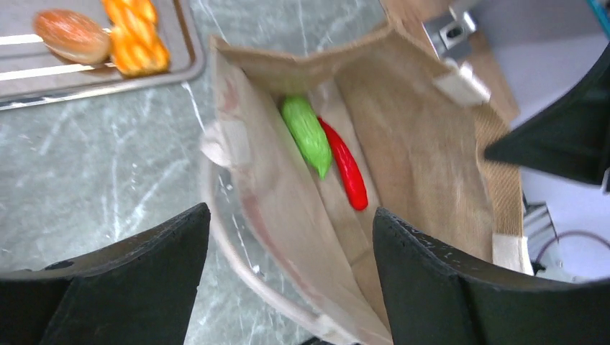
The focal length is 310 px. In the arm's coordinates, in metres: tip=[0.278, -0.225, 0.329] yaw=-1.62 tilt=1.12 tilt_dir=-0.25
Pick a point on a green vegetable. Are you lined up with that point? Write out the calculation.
Green vegetable: at (303, 133)
Going straight down, the gripper lands at: (214, 224)
Gap right in the image ≈ 0.092 m
Gap up in the image ≈ 0.116 m
Image right, in the arm's axes = (cos(yaw), sin(yaw)) = (cos(-1.62), sin(-1.62)) = (-0.049, -0.999)
Image up, in the arm's axes = (-sin(yaw), cos(yaw)) = (0.999, -0.049)
Move = gap right * image right + gap up * image up = 0.092 * (-0.049, -0.999) + 0.116 * (0.999, -0.049) = (0.111, -0.098) m
New position = tip + move = (0.278, -0.225) + (0.111, -0.098) = (0.389, -0.323) m
Distance to move = sqrt(0.111^2 + (-0.098)^2) = 0.148 m
Lined up (within 0.02 m)? 0.148 >= 0.02, so no
